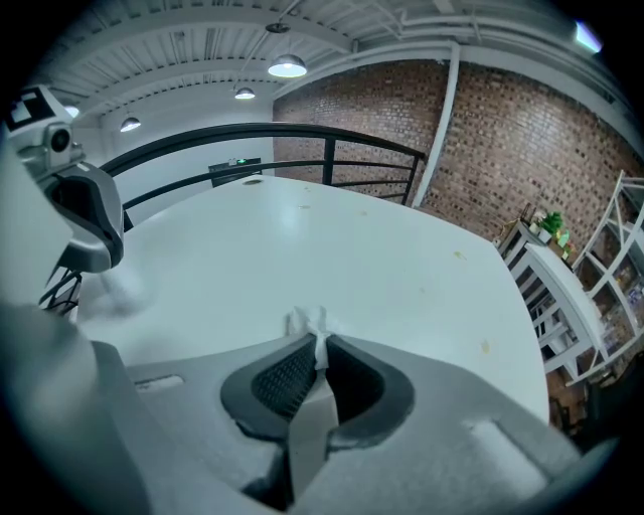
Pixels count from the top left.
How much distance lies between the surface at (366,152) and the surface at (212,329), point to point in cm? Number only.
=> 299.3
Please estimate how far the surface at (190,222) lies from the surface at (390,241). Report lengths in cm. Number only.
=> 35.7
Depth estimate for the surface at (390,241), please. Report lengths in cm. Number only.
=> 22.0
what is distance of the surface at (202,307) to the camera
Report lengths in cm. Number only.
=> 11.7
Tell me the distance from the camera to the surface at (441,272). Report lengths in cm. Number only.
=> 17.6
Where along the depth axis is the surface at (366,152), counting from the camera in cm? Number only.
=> 225.5
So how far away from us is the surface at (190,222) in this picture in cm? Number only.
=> 23.1
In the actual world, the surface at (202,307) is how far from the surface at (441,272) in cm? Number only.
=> 28.1
